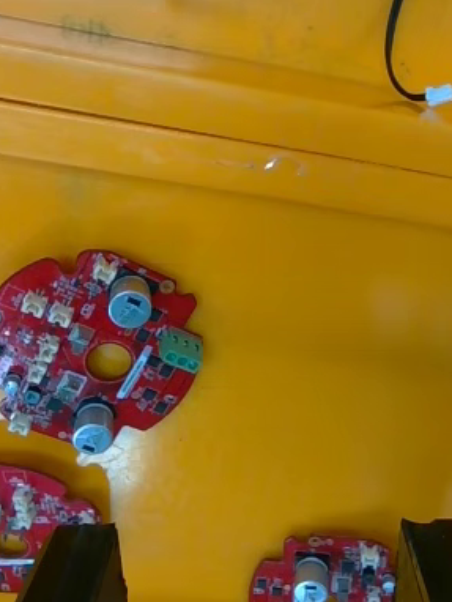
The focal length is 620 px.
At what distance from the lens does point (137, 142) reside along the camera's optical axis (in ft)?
0.575

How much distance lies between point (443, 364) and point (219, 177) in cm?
15.4

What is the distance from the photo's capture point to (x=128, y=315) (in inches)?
9.42

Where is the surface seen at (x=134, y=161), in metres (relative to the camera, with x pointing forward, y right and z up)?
(0.178, -0.026, 0.040)

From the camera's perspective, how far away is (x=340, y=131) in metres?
0.173

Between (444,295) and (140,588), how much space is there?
214mm

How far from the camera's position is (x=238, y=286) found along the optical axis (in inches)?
10.27

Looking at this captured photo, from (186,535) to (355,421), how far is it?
103mm

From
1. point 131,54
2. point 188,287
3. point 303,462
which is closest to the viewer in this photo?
point 131,54

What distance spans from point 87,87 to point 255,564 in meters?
0.253

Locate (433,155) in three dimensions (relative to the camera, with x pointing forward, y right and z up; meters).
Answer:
(0.175, 0.061, 0.043)

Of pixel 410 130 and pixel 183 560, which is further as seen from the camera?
pixel 183 560

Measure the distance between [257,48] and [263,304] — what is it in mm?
104

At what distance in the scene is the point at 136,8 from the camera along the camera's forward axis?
21.9cm

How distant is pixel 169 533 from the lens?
12.45 inches

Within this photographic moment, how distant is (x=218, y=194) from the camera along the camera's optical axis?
0.802 feet

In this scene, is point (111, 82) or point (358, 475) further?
point (358, 475)

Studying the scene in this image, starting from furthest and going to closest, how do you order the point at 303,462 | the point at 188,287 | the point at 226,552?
1. the point at 226,552
2. the point at 303,462
3. the point at 188,287

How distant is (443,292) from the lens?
0.262 m

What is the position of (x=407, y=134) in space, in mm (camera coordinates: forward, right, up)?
(173, 52, 48)

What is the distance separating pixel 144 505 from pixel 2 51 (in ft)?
0.720

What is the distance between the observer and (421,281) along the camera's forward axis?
0.852 ft

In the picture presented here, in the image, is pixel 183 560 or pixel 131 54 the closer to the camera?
pixel 131 54
